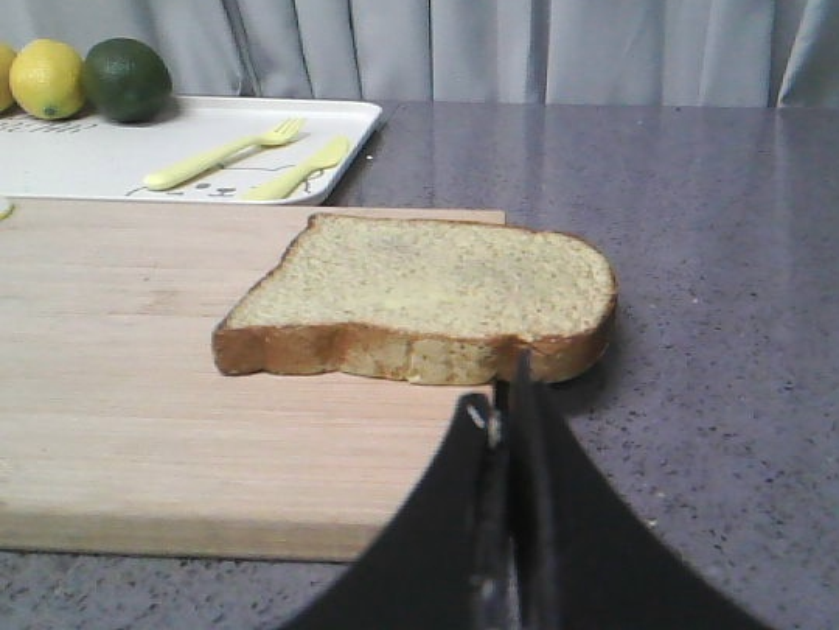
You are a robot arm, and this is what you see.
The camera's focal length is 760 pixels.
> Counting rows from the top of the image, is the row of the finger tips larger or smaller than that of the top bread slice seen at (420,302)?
Larger.
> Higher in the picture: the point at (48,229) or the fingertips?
The point at (48,229).
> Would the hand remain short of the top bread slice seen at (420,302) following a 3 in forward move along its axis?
Yes.
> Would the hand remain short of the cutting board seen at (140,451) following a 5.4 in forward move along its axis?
No.
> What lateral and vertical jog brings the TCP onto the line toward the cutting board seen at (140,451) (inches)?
4.4 in left, 2.9 in down.
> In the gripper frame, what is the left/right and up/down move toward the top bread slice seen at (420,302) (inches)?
1.2 in left, 2.1 in down.
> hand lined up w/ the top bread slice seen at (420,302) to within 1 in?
No.
